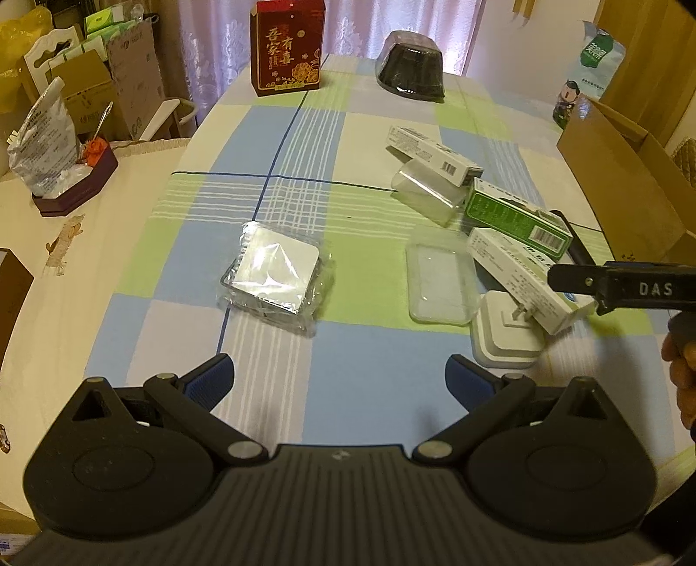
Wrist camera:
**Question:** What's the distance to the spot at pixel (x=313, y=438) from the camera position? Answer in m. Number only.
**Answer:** 0.205

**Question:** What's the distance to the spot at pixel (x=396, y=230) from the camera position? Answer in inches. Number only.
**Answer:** 12.6

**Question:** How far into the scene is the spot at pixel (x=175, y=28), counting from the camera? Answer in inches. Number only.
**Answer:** 41.4

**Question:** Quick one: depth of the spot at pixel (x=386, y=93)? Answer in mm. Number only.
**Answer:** 496

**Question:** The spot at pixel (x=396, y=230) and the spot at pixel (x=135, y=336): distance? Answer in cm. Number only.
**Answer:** 26.3

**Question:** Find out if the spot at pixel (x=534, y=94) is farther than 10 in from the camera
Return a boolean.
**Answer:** True

